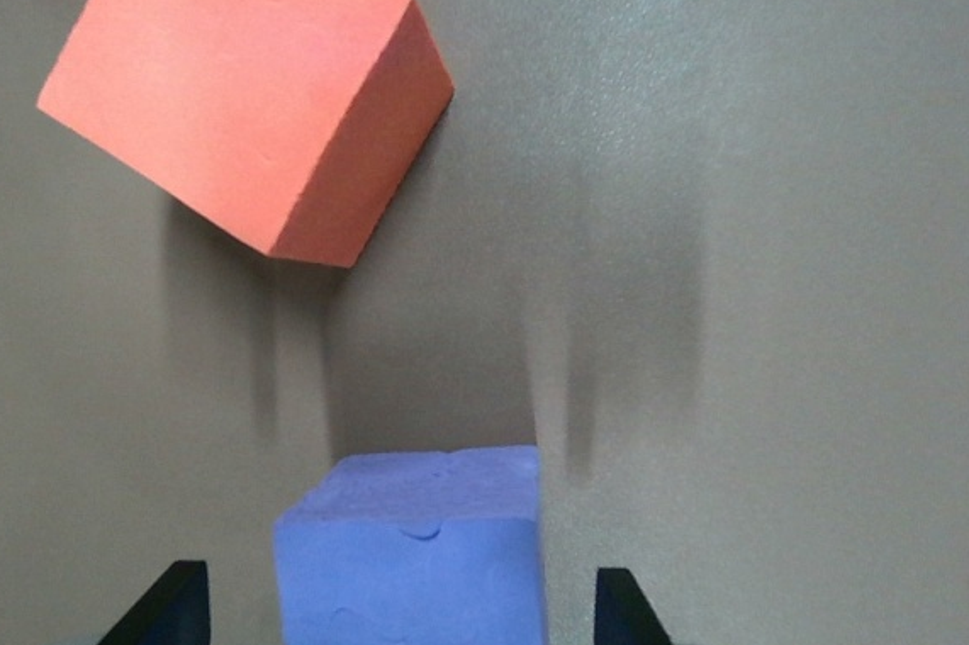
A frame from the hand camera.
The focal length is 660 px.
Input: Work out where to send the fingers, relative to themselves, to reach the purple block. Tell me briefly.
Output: The move is 0.003 m right, 0.010 m up and 0.020 m back.
